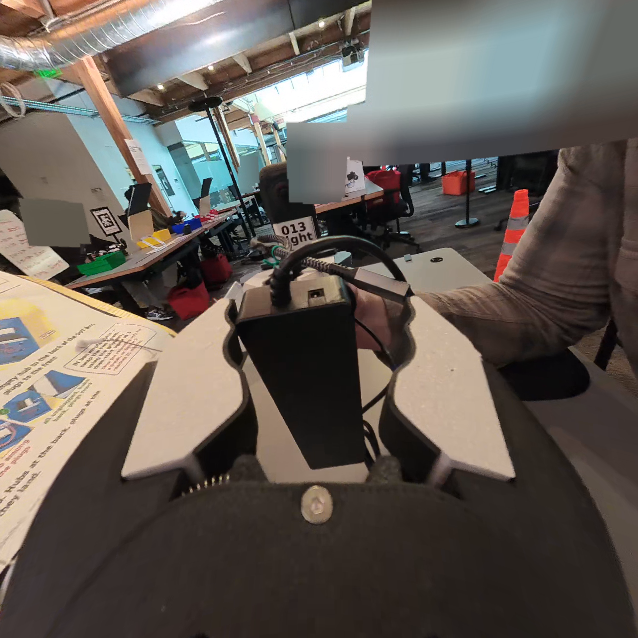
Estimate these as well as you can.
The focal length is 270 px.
Note to self: check how much farther the spot at 97,57 is from the camera than the spot at 216,572. Give it in m. Return JSON. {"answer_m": 3.67}
So how far away from us is the spot at 624,430 in this picture (m)? Return JSON. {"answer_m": 0.29}
Camera distance of the spot at 44,64 (m)? Return JSON. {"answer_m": 2.96}
Report the depth value at the spot at 110,60. Give it in m. Return JSON. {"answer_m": 3.44}
Estimate how far from the lens the spot at 165,301 is. Give it in m. Return JSON. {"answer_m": 2.97}
How far does the spot at 84,53 lie from the point of view of this shot (m)? Return JSON. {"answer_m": 2.95}
